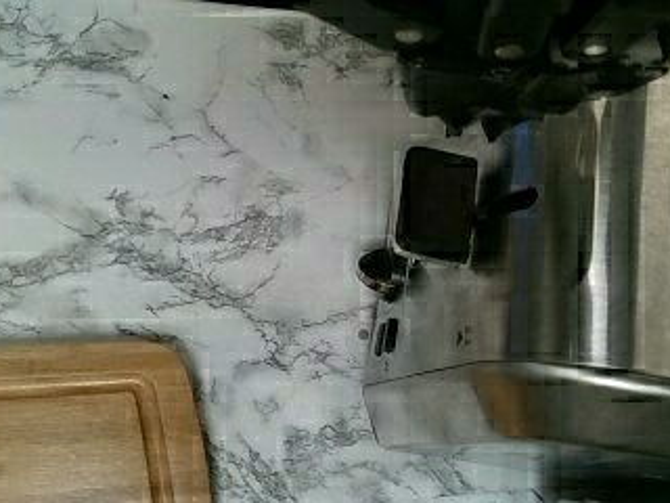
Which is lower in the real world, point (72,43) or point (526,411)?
Point (72,43).

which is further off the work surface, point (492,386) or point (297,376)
Point (492,386).

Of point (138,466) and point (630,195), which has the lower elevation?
Point (138,466).

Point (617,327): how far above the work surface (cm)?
18.2 centimeters.

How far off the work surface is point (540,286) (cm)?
17.3 centimeters.

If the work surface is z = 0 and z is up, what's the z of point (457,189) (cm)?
15.7 centimeters.

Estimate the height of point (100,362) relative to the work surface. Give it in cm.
1.9 centimeters.

